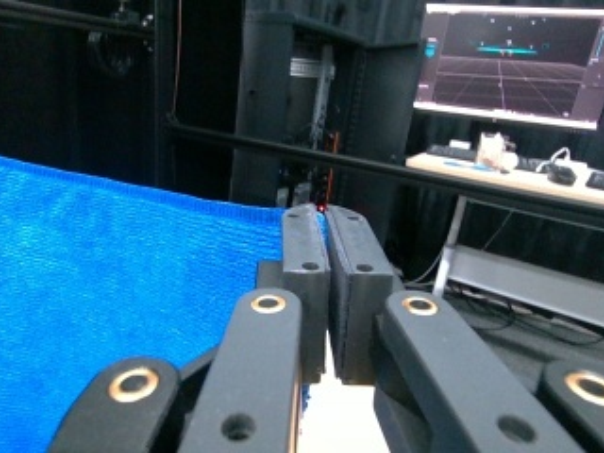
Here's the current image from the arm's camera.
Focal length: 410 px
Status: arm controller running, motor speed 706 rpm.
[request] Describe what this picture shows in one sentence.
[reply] A dark grey robot gripper with its fingers together points into a dark room, with a bright blue cloth on the left and a desk and lit screen on the right.
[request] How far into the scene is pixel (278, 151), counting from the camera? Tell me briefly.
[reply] 4.2 feet.
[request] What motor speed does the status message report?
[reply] The reported motor speed is 706 rpm.
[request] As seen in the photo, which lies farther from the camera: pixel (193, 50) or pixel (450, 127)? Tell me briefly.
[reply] I think pixel (450, 127).
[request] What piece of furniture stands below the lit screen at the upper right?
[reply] A desk or table
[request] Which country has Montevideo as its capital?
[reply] Uruguay
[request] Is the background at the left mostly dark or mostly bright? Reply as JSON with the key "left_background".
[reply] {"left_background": "dark"}
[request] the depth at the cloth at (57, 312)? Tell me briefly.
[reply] 0.6 feet from the camera.
